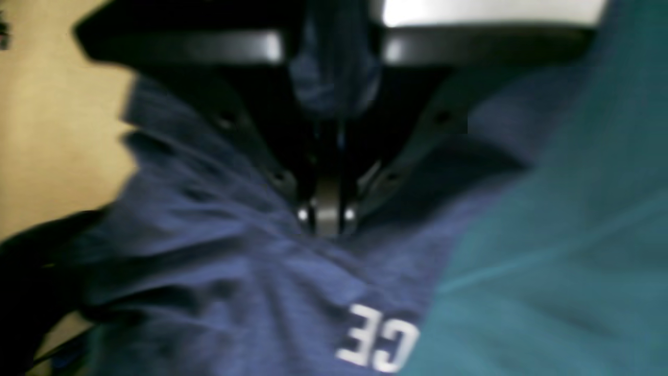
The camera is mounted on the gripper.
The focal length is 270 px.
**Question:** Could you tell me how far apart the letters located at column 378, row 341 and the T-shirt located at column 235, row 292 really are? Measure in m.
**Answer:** about 0.106m

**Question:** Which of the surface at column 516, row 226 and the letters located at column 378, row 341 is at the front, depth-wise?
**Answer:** the surface at column 516, row 226

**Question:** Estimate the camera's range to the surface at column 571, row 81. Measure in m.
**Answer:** about 0.145m

